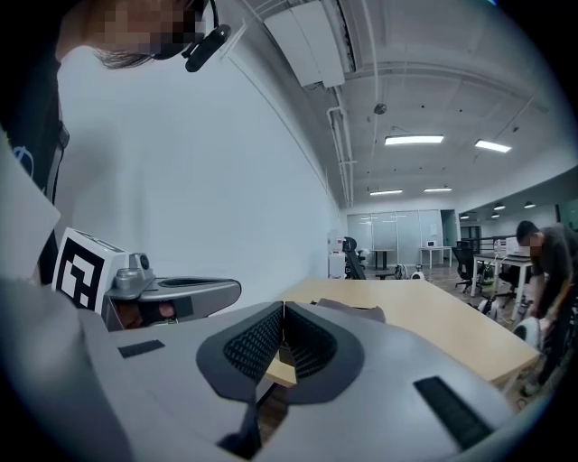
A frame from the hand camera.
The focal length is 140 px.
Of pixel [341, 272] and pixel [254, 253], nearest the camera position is pixel [254, 253].
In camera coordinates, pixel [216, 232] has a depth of 19.1 in.
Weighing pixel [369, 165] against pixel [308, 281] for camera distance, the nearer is pixel [308, 281].
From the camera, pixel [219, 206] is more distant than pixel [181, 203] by 5.2 in.
